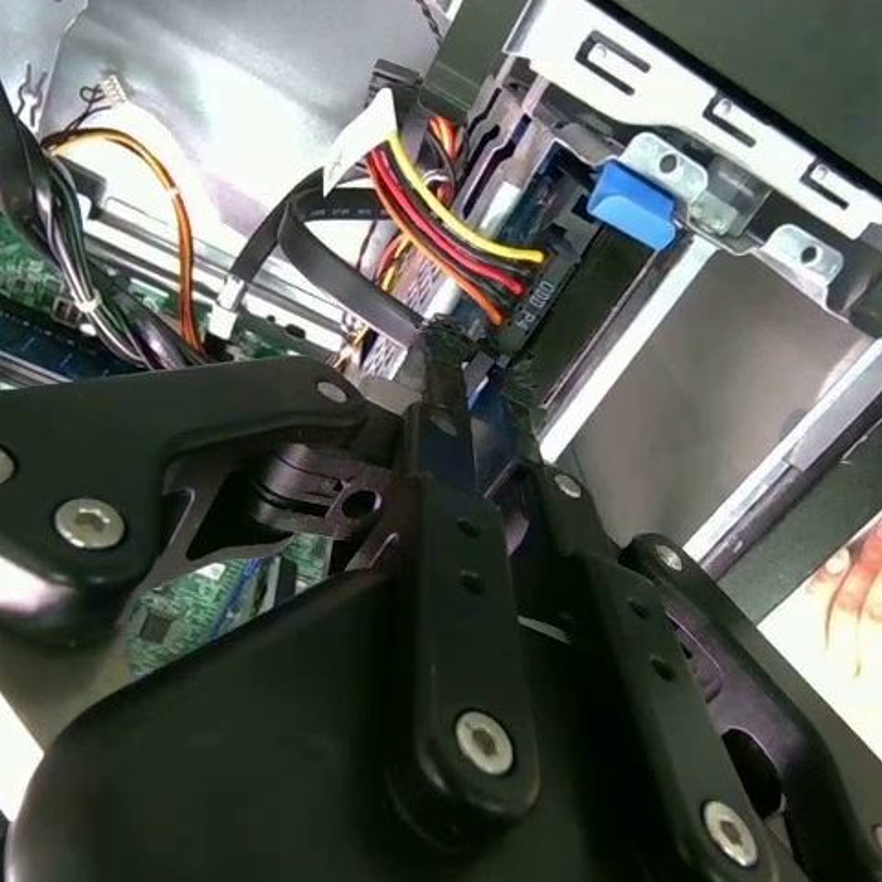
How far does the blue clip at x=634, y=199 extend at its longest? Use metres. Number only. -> 0.018
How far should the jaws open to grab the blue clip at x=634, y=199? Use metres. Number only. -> 0.011
